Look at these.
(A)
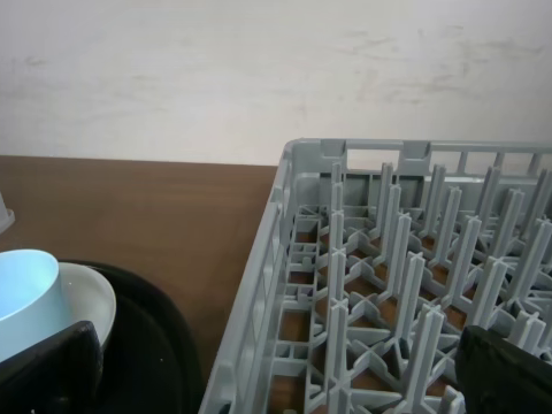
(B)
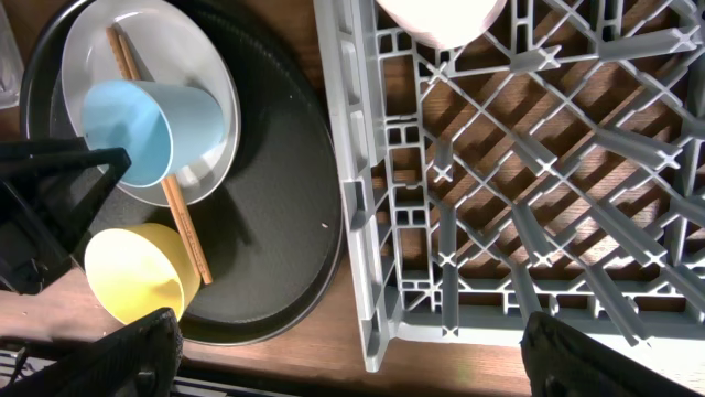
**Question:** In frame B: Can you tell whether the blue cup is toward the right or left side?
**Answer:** left

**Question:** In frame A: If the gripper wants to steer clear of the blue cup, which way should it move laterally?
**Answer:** right

